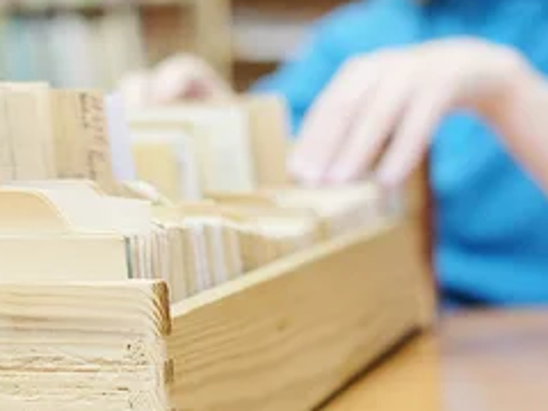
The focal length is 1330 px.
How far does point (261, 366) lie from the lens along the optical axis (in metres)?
0.67

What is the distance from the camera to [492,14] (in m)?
1.68

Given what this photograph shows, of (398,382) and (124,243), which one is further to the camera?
(398,382)

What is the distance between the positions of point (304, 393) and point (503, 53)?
1.47ft

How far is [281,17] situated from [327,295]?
3199 millimetres

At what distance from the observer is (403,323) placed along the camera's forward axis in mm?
1032

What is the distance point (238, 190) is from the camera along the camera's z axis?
2.88ft

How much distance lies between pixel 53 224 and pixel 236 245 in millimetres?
144

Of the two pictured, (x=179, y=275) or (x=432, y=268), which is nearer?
(x=179, y=275)

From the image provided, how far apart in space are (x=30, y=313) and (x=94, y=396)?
0.14ft

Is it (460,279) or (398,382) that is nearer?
(398,382)

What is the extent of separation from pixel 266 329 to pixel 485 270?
0.89 metres

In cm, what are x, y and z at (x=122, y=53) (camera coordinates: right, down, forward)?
(-43, -43, 370)

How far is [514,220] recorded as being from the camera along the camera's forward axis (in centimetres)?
154

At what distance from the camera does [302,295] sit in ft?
2.43

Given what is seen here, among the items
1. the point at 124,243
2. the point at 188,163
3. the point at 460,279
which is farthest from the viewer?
the point at 460,279

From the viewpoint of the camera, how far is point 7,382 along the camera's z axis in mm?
562

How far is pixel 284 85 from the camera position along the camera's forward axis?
1.80 m

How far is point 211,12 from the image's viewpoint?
3683 millimetres

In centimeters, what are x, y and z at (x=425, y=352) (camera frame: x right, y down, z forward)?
(11, 11, 99)

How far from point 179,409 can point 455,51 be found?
54 cm

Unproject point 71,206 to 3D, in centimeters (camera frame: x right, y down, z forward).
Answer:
(-9, 0, 57)

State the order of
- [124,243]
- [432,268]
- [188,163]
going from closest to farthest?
[124,243]
[188,163]
[432,268]
